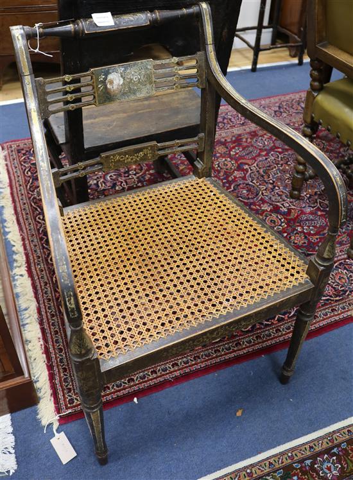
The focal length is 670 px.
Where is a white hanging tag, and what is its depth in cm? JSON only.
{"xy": [63, 447], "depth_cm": 156.3}
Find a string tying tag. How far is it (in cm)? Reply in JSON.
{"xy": [36, 51], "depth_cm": 146.3}
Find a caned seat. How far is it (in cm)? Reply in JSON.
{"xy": [171, 262], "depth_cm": 147.6}
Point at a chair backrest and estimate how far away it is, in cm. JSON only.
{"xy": [128, 89], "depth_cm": 151.2}
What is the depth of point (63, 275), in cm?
118.3
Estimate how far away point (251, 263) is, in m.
1.479
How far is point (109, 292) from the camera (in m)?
1.409
